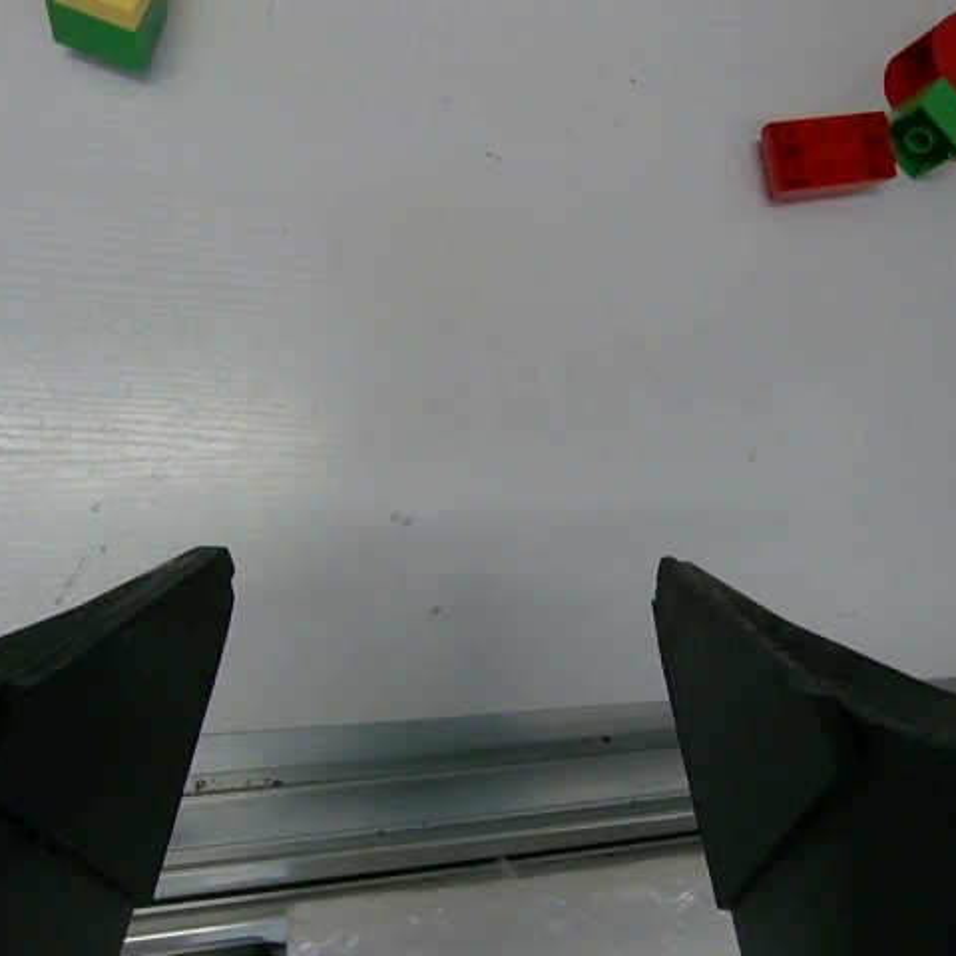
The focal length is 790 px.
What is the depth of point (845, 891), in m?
0.074
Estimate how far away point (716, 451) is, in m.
0.357
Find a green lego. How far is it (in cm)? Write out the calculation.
Position in the image: (937, 128)
Endpoints: (911, 100), (951, 157)
Span in pixels = sqrt((951 - 911)^2 + (157 - 100)^2) = 70 px
Real span: about 3.3 cm
Distance from the camera = focal length * real span / span in pixels = 790 * 3.3 / 70 = 37.2 cm
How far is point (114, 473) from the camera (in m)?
0.299
